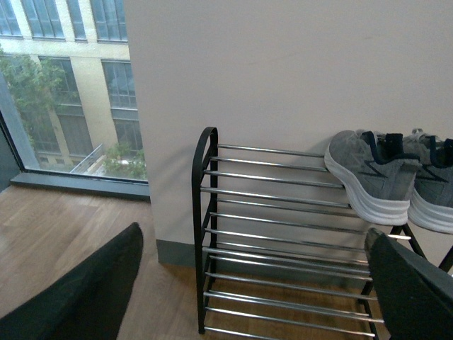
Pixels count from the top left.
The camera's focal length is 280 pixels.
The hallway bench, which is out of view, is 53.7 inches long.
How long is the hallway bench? 53.7 inches
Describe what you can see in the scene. A metal rack with black side frames and silver bars stands against a pale wall, with a pair of grey shoes with white soles on top. To the left, a large window looks out on a building and some greenery. Dark gripper fingers show at the lower left and right edges.
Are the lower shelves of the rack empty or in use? The lower shelves that can be seen are empty.
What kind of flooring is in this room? Light brown wood-look flooring
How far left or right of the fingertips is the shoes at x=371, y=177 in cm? Close to 19.5 cm right.
